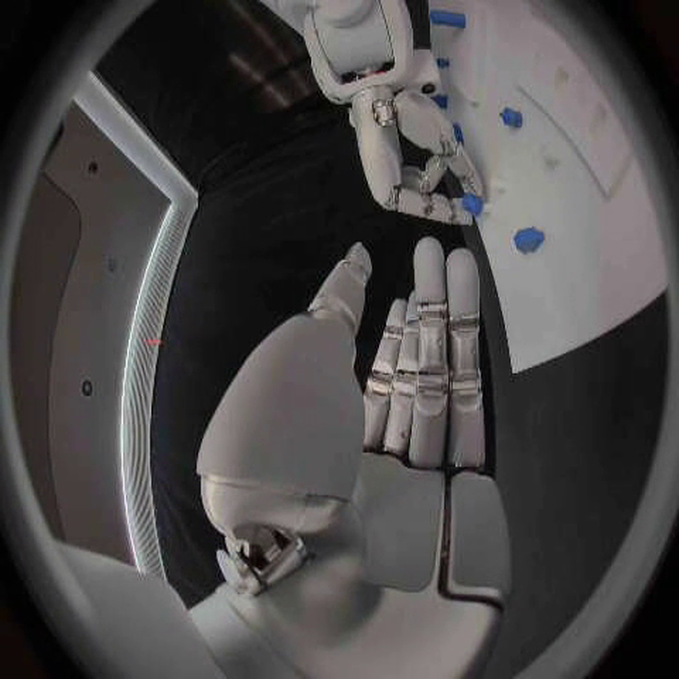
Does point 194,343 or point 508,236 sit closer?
point 508,236

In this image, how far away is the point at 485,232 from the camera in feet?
0.62

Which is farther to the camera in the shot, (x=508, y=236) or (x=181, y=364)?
(x=181, y=364)

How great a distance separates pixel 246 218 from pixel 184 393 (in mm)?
872

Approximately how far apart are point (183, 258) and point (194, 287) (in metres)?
0.42

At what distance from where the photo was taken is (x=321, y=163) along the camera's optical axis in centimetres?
101.3

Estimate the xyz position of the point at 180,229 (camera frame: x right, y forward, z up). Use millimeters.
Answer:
(-1321, 1140, 707)

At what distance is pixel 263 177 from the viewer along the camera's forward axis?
3.714 ft

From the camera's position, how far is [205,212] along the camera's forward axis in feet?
4.00

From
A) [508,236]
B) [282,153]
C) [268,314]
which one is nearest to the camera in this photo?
[508,236]

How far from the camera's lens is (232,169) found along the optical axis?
4.243ft

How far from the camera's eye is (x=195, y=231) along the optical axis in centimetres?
117.4

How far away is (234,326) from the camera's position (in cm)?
78.8

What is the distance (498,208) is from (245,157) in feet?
6.12

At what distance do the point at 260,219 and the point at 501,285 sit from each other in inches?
45.30

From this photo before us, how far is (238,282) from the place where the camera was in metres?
0.87

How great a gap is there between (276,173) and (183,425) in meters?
1.33

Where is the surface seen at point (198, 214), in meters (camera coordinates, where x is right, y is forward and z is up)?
(-1.249, 1.263, 0.860)

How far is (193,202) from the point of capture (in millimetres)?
1276

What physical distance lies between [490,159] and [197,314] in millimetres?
1202

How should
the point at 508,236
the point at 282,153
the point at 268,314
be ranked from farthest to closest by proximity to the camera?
the point at 282,153 > the point at 268,314 > the point at 508,236

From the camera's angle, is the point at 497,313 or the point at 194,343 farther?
the point at 194,343

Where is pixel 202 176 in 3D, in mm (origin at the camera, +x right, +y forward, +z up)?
(-1289, 1255, 1195)
